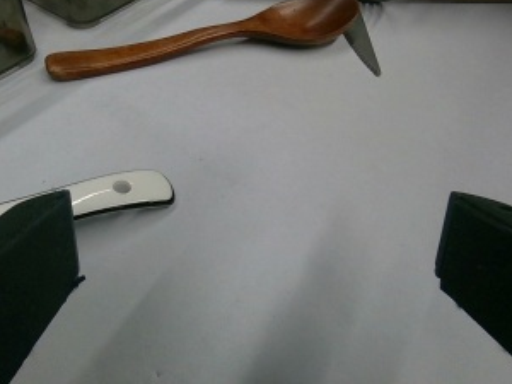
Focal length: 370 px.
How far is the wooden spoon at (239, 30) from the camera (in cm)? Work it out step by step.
Physical size ≈ 17.5 cm
Endpoints: (47, 58), (358, 14)
Size in pixels = √((358 − 47)² + (58 − 14)²) = 314 px
Depth = focal length × physical size / size in pixels = 370 × 17.5 / 314 = 20.6 cm
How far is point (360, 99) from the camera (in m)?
0.199
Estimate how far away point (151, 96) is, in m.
0.180
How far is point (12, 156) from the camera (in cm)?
14.9
